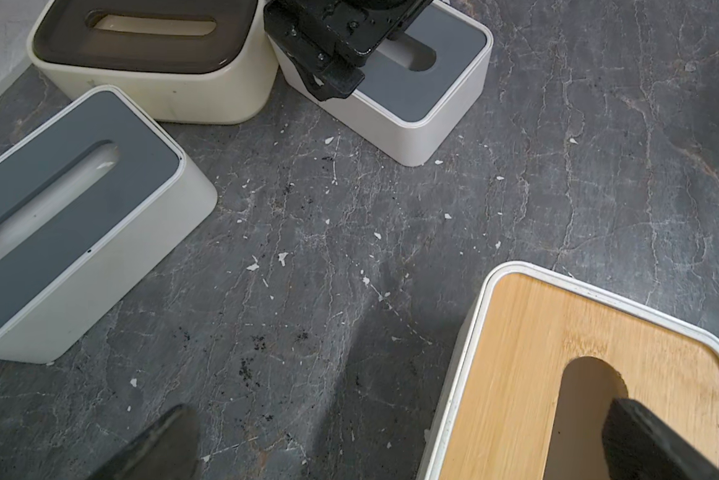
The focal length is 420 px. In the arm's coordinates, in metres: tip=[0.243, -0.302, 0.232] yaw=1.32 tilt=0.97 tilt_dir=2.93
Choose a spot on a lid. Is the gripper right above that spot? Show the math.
Lid: pixel (126, 20)
Where the gripper would land: (419, 437)
Gap right in the picture ≈ -0.259 m
Gap up in the picture ≈ 0.311 m
Picture right, in the arm's axes = (cos(yaw), sin(yaw)) = (cos(1.32), sin(1.32)) = (0.248, 0.969)
Picture up, in the arm's axes = (-sin(yaw), cos(yaw)) = (-0.969, 0.248)
Move = gap right · picture right + gap up · picture up = -0.259 · (0.248, 0.969) + 0.311 · (-0.969, 0.248) = (-0.366, -0.174) m
Goal = tip + move = (0.243, -0.302) + (-0.366, -0.174) = (-0.123, -0.476) m
Length of the move = √((-0.366)² + (-0.174)²) = 0.405 m
Lined up (within 0.02 m)? 0.405 ≥ 0.02, so no
